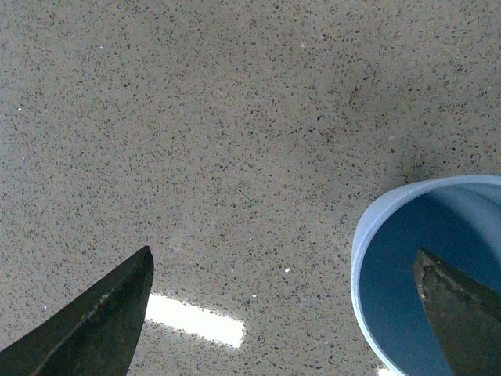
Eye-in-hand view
From the fingertips, how far forward (along the gripper axis) is the light-blue cup?
0.081 meters
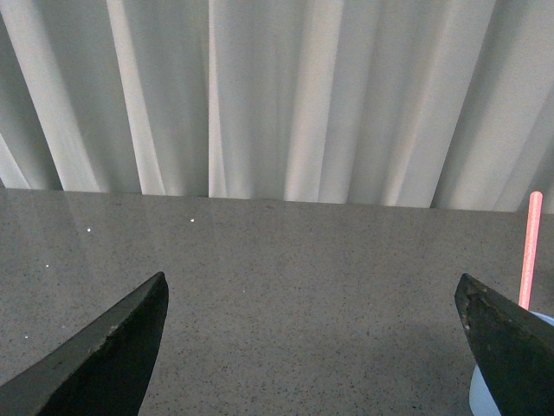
From the fingertips, how far forward (along the gripper axis) is the pink stick?
0.206 meters
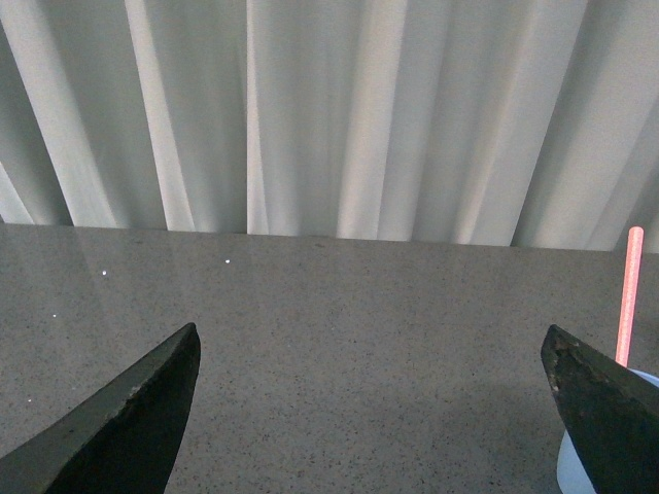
From the fingertips, how far forward (along the gripper axis) is the pink stick?
0.182 meters
